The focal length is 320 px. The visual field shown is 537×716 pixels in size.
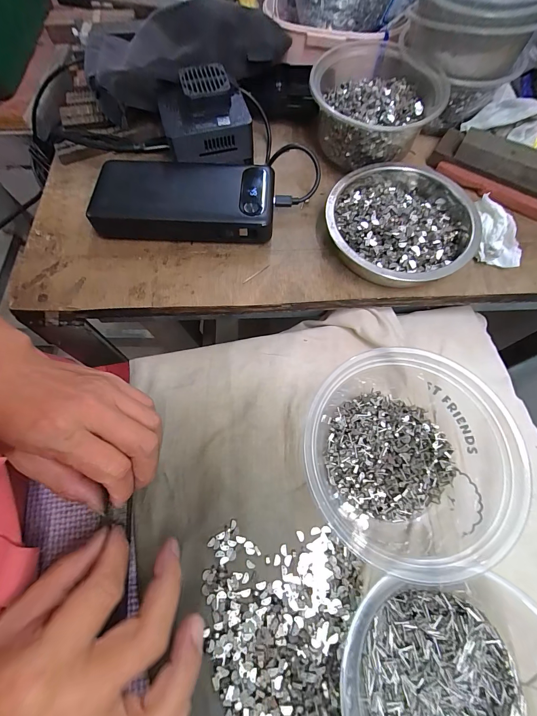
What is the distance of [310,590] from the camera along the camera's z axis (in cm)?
20.6

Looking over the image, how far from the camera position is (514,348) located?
465 mm

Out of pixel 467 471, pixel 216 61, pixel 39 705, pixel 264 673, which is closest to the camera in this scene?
pixel 39 705

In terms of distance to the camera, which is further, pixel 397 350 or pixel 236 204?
pixel 236 204

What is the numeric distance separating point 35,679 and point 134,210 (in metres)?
0.291

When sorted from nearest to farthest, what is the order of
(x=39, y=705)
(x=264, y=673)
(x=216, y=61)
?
(x=39, y=705) → (x=264, y=673) → (x=216, y=61)

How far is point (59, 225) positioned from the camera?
290 millimetres

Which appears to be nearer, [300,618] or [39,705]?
[39,705]

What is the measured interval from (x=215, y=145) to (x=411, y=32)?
0.198m

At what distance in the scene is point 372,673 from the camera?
18.1 cm

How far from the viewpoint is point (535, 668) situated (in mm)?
199

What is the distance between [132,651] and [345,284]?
0.266 metres

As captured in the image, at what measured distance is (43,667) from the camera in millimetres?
138

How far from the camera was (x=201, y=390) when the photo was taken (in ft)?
0.851

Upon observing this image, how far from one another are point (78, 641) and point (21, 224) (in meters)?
1.264

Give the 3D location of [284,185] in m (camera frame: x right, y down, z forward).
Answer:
(0.015, -0.171, 0.313)

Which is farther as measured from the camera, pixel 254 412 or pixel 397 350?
pixel 254 412

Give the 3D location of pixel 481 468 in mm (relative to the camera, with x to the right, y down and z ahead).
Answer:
(166, 86, 246)

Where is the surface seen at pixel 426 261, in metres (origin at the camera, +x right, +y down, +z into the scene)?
(0.129, -0.078, 0.257)

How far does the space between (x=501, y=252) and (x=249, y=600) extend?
318mm

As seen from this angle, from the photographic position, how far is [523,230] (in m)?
0.290

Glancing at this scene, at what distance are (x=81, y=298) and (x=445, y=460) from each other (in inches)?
12.29

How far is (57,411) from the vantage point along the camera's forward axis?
0.181 metres
